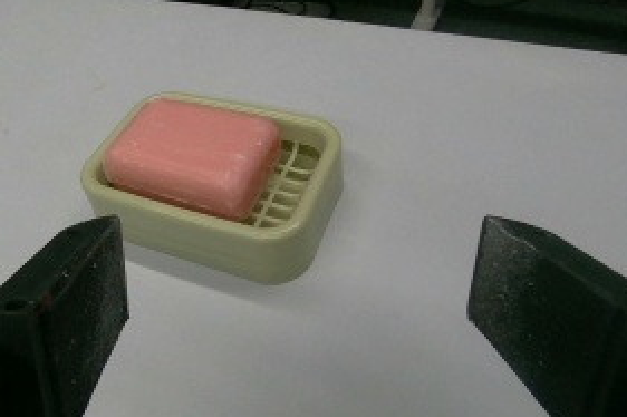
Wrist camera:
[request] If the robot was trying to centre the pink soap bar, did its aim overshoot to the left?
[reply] no
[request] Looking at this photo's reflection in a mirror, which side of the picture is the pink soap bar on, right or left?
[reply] right
